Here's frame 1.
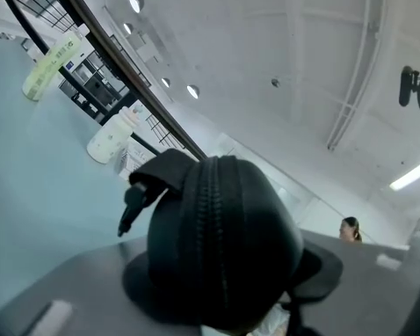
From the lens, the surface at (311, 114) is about 2.54 meters away.
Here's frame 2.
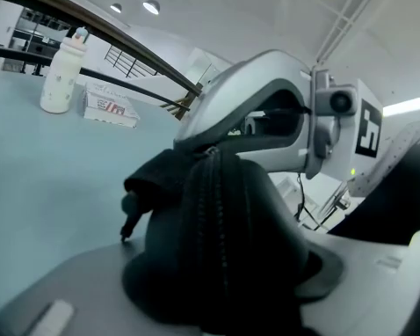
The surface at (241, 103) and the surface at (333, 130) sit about 0.08 meters from each other.
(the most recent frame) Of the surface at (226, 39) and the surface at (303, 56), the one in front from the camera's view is the surface at (303, 56).
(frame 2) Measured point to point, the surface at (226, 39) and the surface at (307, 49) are 2.13 meters apart.
